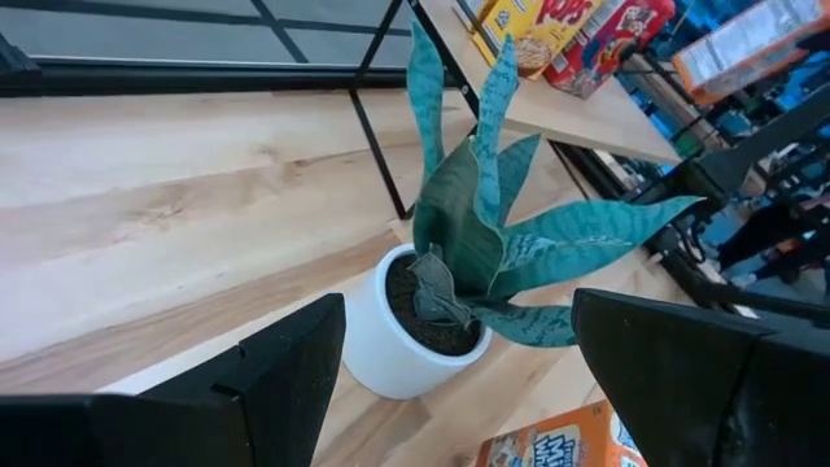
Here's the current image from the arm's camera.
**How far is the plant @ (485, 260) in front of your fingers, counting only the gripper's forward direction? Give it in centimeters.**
Approximately 9.1 centimeters

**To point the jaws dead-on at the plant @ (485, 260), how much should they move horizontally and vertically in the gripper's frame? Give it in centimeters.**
2.2 centimeters to the right; 2.5 centimeters down

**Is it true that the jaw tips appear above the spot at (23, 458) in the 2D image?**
Yes

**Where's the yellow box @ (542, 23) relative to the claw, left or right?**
Right

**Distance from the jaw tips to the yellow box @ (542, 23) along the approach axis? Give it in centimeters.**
Approximately 31.5 centimeters

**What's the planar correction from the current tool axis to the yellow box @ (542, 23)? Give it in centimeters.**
9.8 centimeters to the right; 10.6 centimeters up

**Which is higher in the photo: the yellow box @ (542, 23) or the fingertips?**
The yellow box @ (542, 23)

